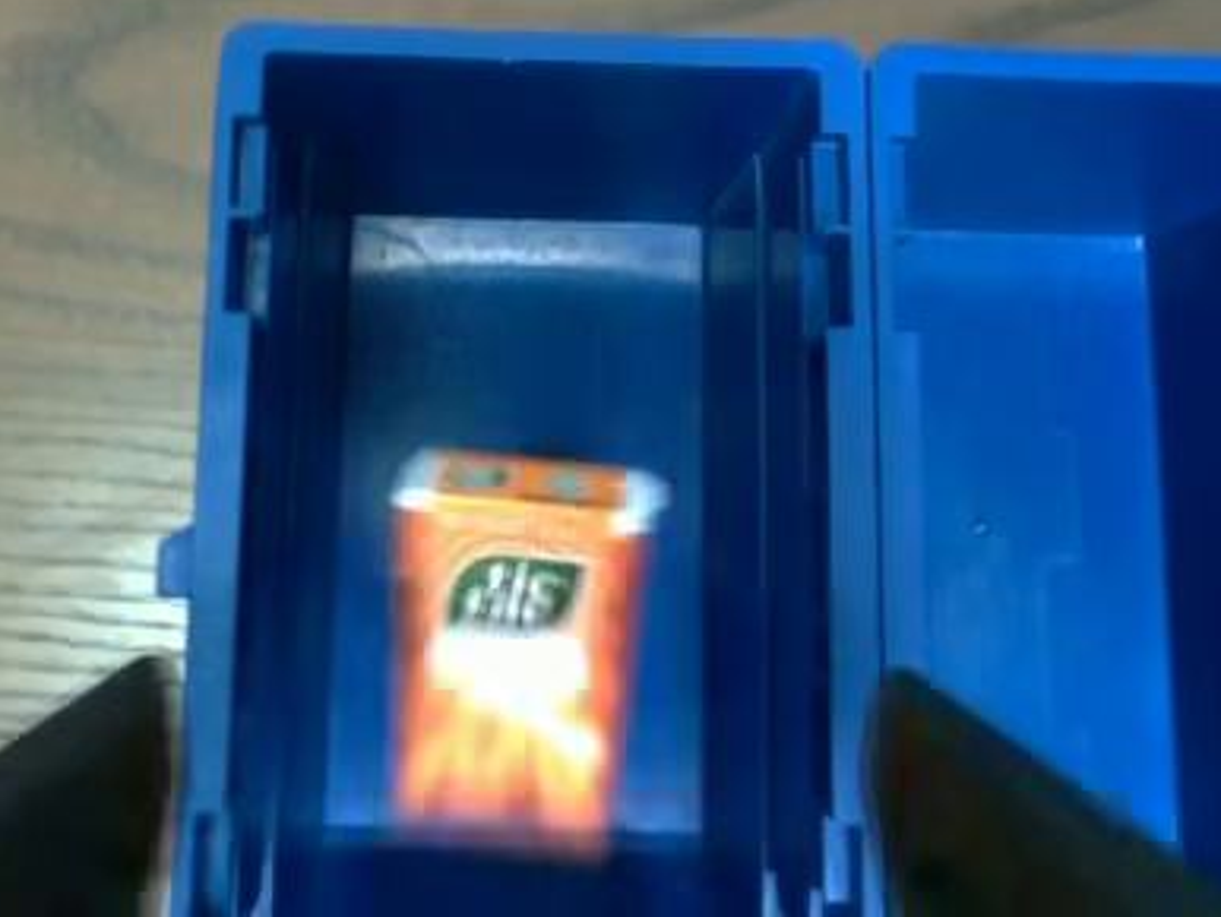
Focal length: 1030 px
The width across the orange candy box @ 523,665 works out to 44 millimeters.
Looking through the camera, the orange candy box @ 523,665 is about 176 millimeters away.
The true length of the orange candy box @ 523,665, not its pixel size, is 66 millimeters.
